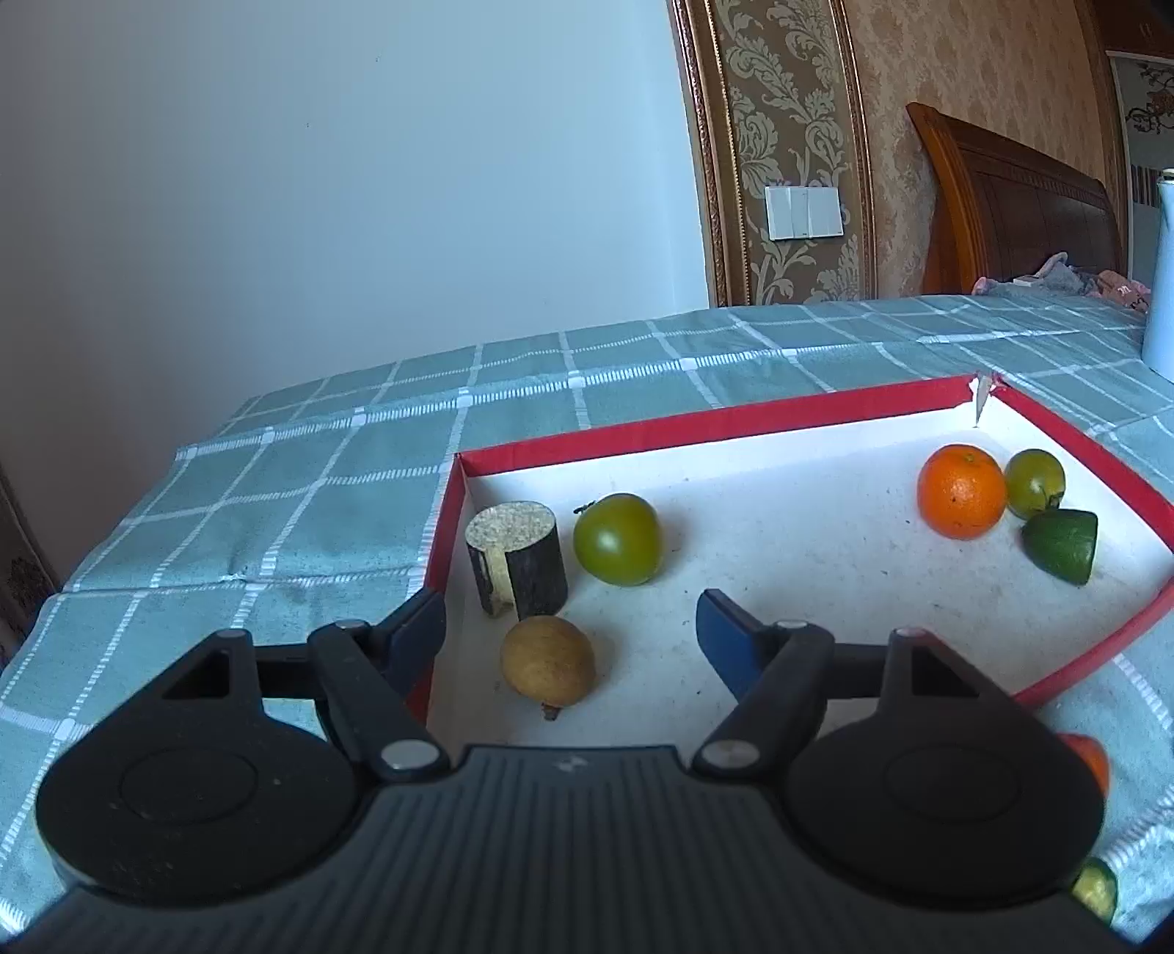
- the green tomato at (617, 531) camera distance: 8 inches
